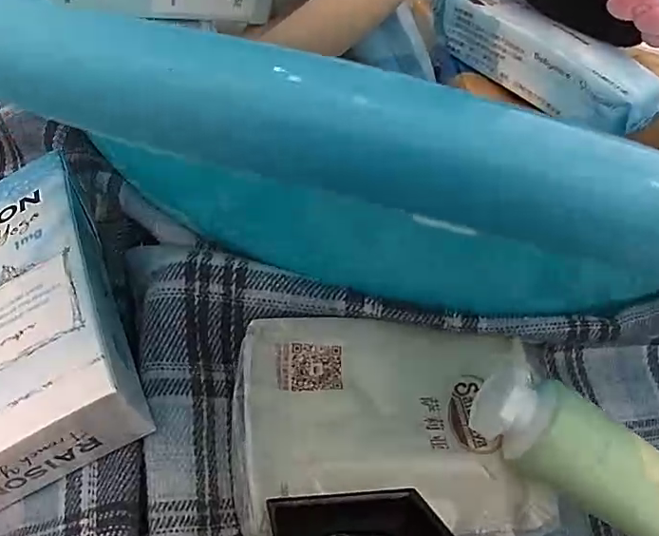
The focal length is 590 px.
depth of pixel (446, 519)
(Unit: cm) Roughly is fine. It's about 12 cm away.
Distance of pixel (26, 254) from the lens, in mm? 134 mm.
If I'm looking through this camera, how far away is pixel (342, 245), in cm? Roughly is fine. Roughly 13 cm from the viewpoint.
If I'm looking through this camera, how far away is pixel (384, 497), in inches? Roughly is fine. Estimated at 4 in.
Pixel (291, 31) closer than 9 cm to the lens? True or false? False
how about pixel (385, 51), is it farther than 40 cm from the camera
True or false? False
